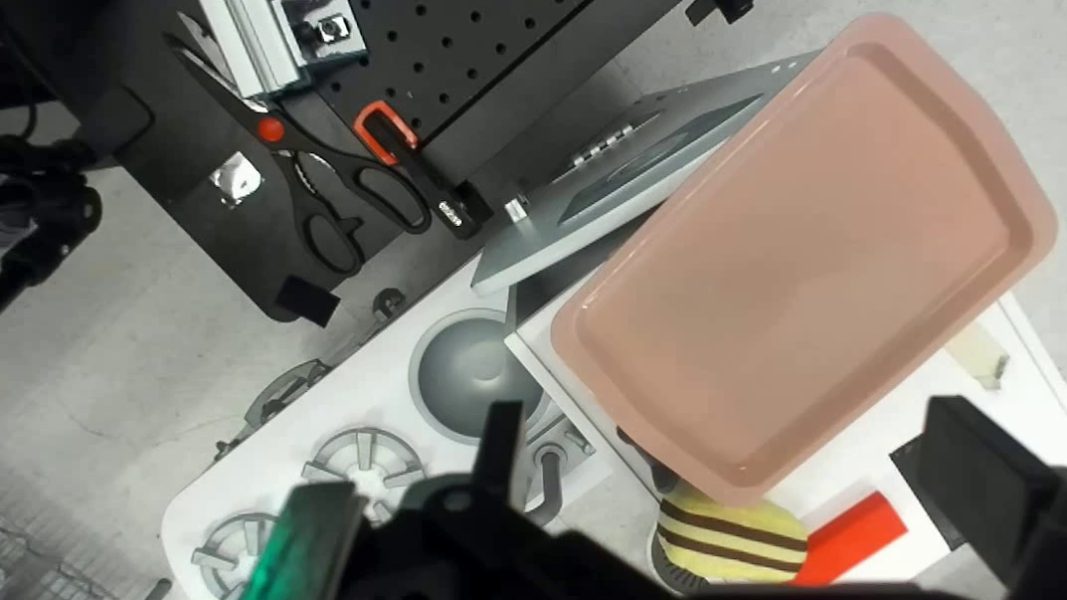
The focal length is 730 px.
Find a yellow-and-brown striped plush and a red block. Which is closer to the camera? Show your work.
Yellow-and-brown striped plush: at (731, 539), depth ~ 41.3 cm
Red block: at (855, 536), depth ~ 47.1 cm
Comparison: 41.3 < 47.1
Answer: yellow-and-brown striped plush
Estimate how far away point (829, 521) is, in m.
0.478
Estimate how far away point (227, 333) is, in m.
1.246
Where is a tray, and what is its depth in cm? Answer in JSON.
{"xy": [805, 260], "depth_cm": 35.8}
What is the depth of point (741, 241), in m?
0.353
